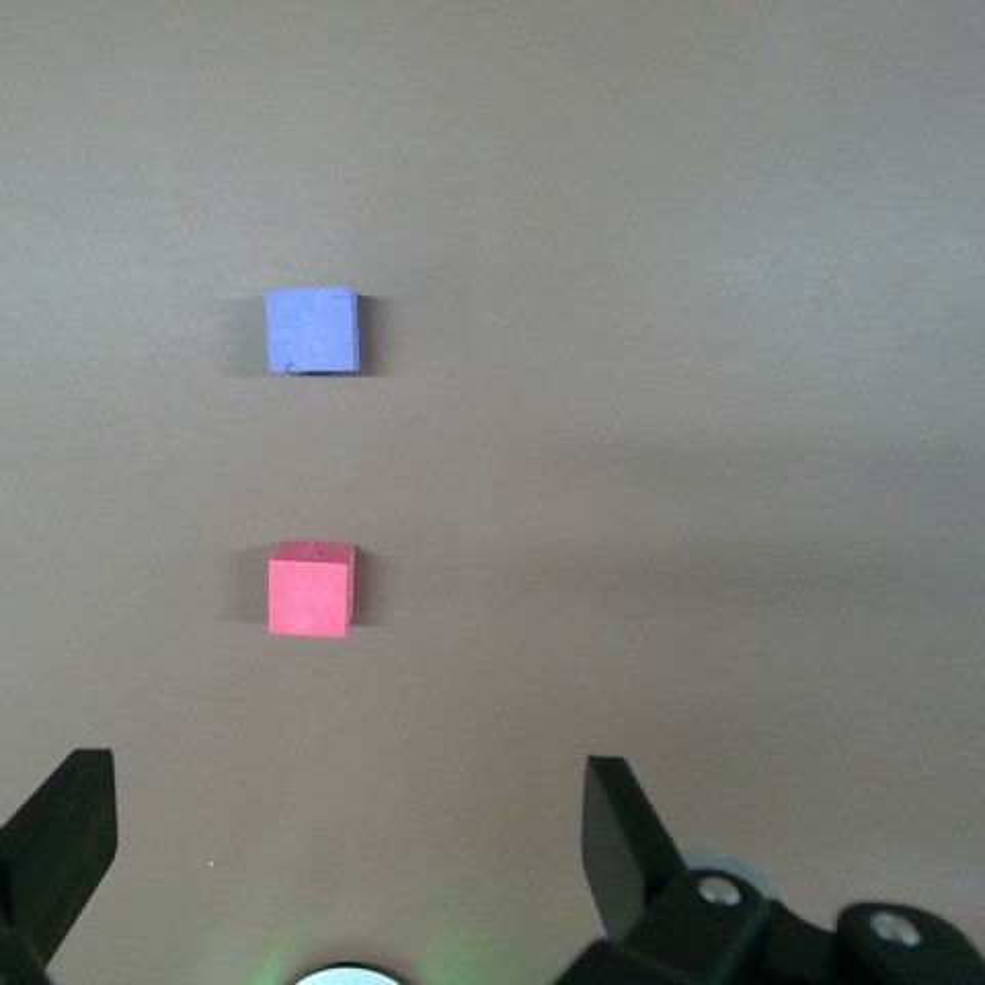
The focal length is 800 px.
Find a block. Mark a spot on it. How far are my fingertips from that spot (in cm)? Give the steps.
Where the fingertips would meet: pixel (350, 802), depth ~ 16.4 cm
Block: pixel (308, 579), depth ~ 60.2 cm
Ahead = object depth - fingertip depth = 60.2 - 16.4 = 43.8 cm
Right of the fingertips ~ -5.9 cm
Down from the fingertips ~ -0.3 cm
Straight-line distance = sqrt(ahead**2 + right**2 + down**2) = sqrt(43.8**2 + (-5.9)**2 + (-0.3)**2) = 44.2 cm
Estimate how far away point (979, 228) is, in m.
0.598
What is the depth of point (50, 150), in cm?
60.6
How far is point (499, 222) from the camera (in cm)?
60.7
